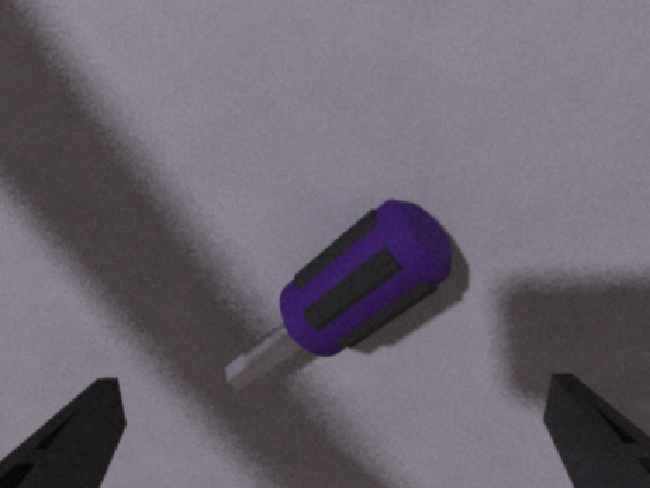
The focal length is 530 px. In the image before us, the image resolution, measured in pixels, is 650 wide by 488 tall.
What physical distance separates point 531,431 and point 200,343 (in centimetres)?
10.4

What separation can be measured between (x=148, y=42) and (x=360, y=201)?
0.194 feet

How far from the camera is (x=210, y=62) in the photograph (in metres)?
0.12

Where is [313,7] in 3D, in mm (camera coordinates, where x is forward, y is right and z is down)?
(105, -2, -47)

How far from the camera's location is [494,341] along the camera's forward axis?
14.3 cm

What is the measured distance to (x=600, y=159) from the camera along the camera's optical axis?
0.11 m

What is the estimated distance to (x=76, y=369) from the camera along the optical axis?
0.604ft

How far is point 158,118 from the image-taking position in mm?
125

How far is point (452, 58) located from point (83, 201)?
0.10m

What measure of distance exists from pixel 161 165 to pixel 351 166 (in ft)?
0.16

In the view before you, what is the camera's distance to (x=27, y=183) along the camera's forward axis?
143mm

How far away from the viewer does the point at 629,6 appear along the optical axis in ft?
0.31

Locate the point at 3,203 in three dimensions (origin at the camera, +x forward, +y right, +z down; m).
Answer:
(0.148, -0.090, -0.011)

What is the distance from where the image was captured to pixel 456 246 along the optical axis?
0.424 ft
